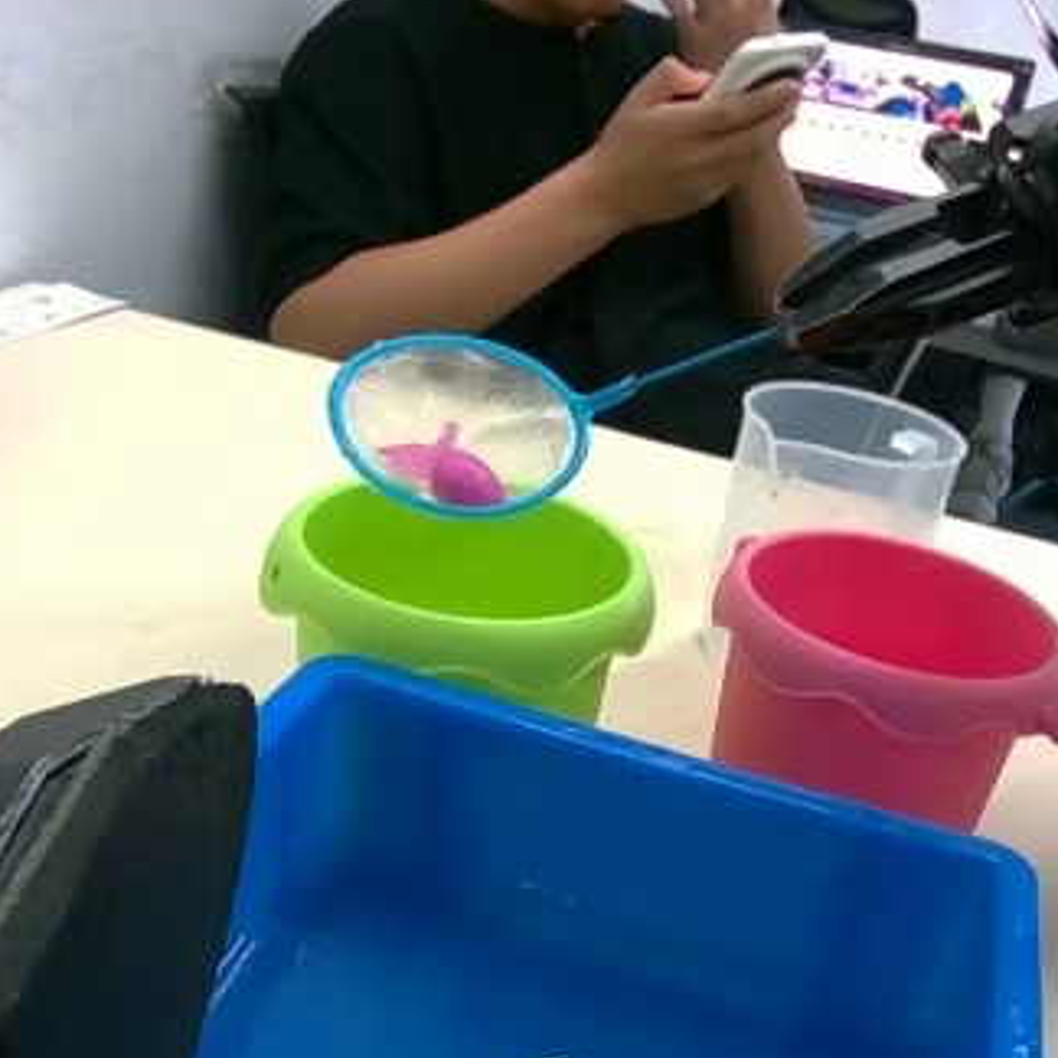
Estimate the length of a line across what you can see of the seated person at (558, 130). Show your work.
True span ≈ 35.7 cm
Opposite edges: (272, 130), (785, 130)
Span in pixels = 785 − 272 = 513 px
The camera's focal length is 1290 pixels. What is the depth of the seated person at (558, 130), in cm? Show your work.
Distance from the camera = focal length × true span / span in pixels = 1290 × 35.7 / 513 = 89.8 cm
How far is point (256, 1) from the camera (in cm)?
89.9
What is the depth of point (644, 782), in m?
0.33
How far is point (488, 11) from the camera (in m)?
0.93
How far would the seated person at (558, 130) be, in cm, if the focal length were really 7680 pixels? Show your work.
Distance from the camera = focal length × true span / span in pixels = 7680 × 35.7 / 513 = 534.5 cm
